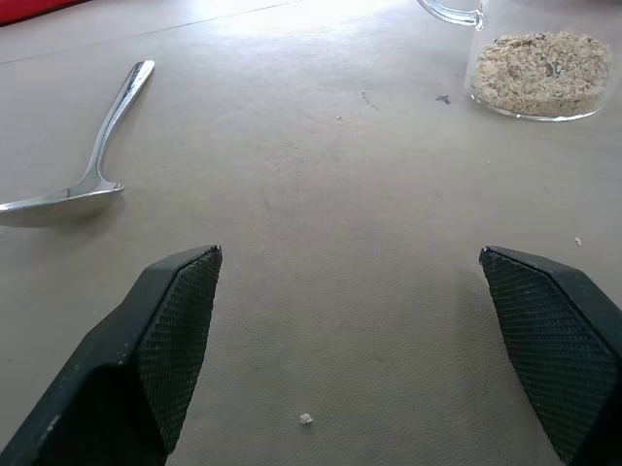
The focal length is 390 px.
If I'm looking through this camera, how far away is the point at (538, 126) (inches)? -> 6.5
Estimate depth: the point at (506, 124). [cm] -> 16.8
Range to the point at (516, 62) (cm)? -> 16.1
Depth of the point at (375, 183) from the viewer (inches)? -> 5.7
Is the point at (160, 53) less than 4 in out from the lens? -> no
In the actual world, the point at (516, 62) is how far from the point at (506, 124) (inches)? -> 1.0
